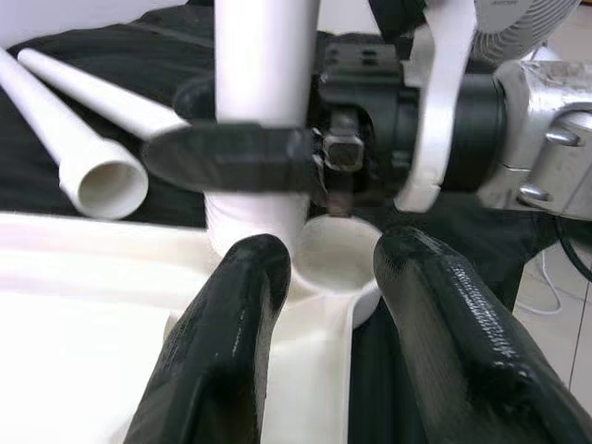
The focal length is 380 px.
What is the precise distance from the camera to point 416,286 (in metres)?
0.072

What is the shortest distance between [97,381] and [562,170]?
0.210 meters

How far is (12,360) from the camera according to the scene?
0.182 m

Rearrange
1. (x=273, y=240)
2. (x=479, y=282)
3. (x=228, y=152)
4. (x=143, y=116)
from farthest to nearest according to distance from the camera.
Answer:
(x=143, y=116), (x=228, y=152), (x=273, y=240), (x=479, y=282)

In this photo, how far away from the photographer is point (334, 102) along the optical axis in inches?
5.14

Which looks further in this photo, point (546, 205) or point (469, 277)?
point (546, 205)

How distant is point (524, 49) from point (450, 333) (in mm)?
481

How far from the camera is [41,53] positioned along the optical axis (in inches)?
17.79

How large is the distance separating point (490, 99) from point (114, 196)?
24.5cm

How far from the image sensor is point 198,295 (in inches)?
3.09

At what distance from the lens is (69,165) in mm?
251

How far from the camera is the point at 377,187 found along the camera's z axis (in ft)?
0.447

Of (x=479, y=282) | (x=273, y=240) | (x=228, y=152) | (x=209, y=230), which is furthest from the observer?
(x=209, y=230)

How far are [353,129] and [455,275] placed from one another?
7.1 cm

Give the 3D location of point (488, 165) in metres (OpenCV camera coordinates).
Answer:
(0.068, -0.021, 0.135)

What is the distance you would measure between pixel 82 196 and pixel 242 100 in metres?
0.179

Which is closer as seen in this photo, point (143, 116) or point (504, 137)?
point (504, 137)

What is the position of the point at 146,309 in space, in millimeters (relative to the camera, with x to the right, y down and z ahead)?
(-81, 46, 197)

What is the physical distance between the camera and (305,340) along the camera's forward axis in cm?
19.4

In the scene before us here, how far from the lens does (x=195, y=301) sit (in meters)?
0.075

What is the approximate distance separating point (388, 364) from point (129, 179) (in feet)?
0.707

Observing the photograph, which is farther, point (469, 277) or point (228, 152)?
point (228, 152)

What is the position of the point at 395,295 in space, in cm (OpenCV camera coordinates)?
(2.1, 1.7, 8.5)
